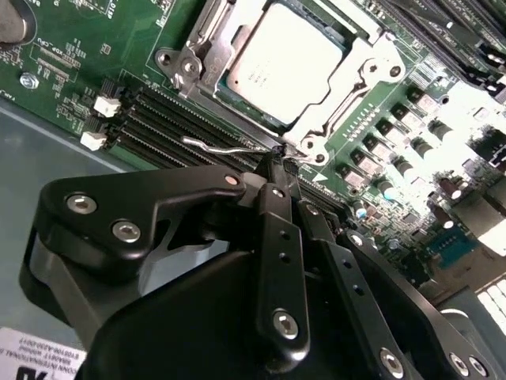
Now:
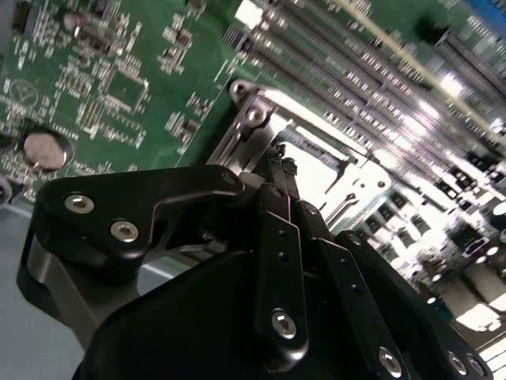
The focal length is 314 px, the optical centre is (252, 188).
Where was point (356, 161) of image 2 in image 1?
[366, 36]
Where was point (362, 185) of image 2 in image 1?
[373, 68]
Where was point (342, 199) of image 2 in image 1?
[349, 90]
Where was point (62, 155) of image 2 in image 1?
[21, 22]
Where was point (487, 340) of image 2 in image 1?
out of view
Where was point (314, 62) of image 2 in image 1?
out of view
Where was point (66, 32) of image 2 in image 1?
out of view
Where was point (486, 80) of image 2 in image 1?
out of view
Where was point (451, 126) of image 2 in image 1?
out of view
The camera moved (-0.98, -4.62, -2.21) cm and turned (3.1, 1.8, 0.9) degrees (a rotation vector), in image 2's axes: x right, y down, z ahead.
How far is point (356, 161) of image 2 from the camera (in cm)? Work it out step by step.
Same point in image 1: (366, 36)
Lens distortion: small
Corrected for the turn = (366, 36) rotated by (-3.1, -1.8, -0.9) degrees = (350, 56)
Shift in y = 56 − 161 = -105 px
Pixels from centre = 56 − 188 = -132 px
Depth = (focal length × move down − pixels from centre × move ahead) / shift = (314 × (-4.62) − (-132) × (-2.21)) / (-105) = (-1450.68 − 291.72) / (-105) = -1742.4 / (-105) = 16.6 cm
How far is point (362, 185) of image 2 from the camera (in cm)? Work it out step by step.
Same point in image 1: (373, 68)
Lens distortion: small
Corrected for the turn = (373, 68) rotated by (-3.1, -1.8, -0.9) degrees = (358, 87)
Shift in y = 87 − 185 = -98 px
Pixels from centre = 87 − 188 = -101 px
Depth = (focal length × move down − pixels from centre × move ahead) / shift = (314 × (-4.62) − (-101) × (-2.21)) / (-98) = (-1450.68 − 223.21) / (-98) = -1673.89 / (-98) = 17.1 cm
